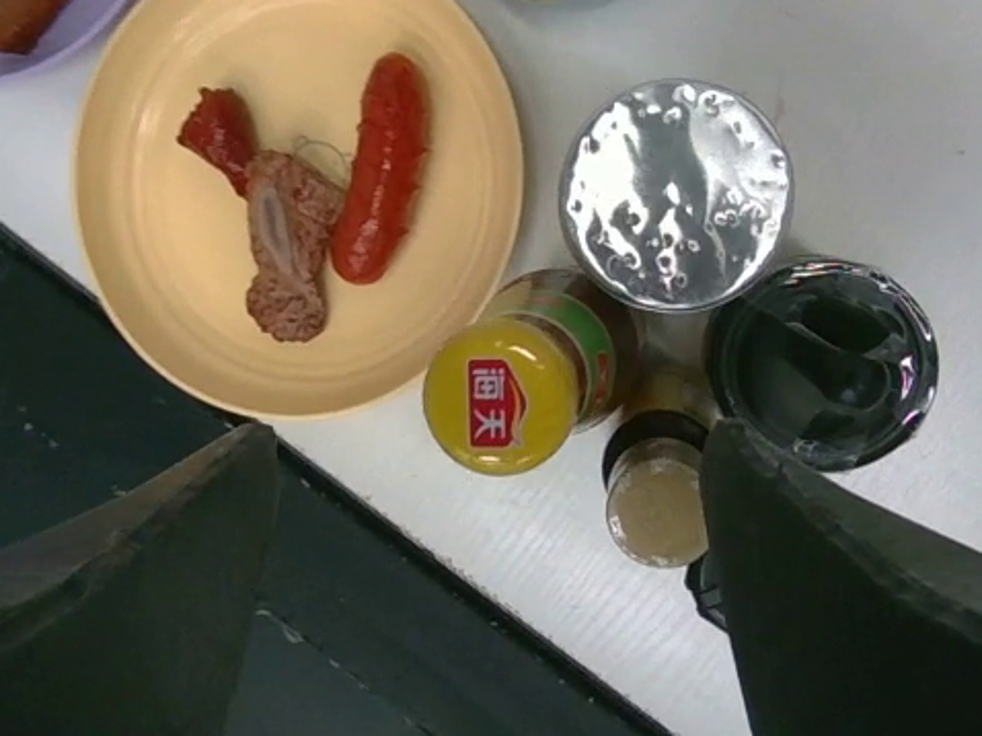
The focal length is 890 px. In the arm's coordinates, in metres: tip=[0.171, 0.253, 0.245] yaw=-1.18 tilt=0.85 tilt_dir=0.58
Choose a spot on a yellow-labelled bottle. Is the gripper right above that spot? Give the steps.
Yellow-labelled bottle: at (535, 373)
Where the gripper would land: (527, 408)
Error right in the picture: about 0.001 m
Error up in the picture: about 0.007 m
Picture right, in the arm's axes = (cos(yaw), sin(yaw)) = (cos(-1.18), sin(-1.18)) = (0.381, -0.925)
Picture up, in the arm's axes = (-sin(yaw), cos(yaw)) = (0.925, 0.381)
Move = error right * picture right + error up * picture up = 0.001 * (0.381, -0.925) + 0.007 * (0.925, 0.381) = (0.007, 0.002) m
Target = tip + move = (0.171, 0.253) + (0.007, 0.002) = (0.178, 0.255) m
Length of the move = sqrt(0.007^2 + 0.002^2) = 0.007 m
Lined up (within 0.02 m)? 0.007 < 0.02, so yes
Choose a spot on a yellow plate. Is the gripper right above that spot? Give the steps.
Yellow plate: at (274, 19)
Where the gripper would land: (527, 408)
Error right in the picture: about -0.142 m
Error up in the picture: about 0.141 m
Picture right, in the arm's axes = (cos(yaw), sin(yaw)) = (cos(-1.18), sin(-1.18)) = (0.381, -0.925)
Picture up, in the arm's axes = (-sin(yaw), cos(yaw)) = (0.925, 0.381)
Move = error right * picture right + error up * picture up = -0.142 * (0.381, -0.925) + 0.141 * (0.925, 0.381) = (0.076, 0.185) m
Target = tip + move = (0.171, 0.253) + (0.076, 0.185) = (0.247, 0.438) m
Length of the move = sqrt(0.076^2 + 0.185^2) = 0.200 m
Lined up (within 0.02 m)? 0.200 >= 0.02, so no
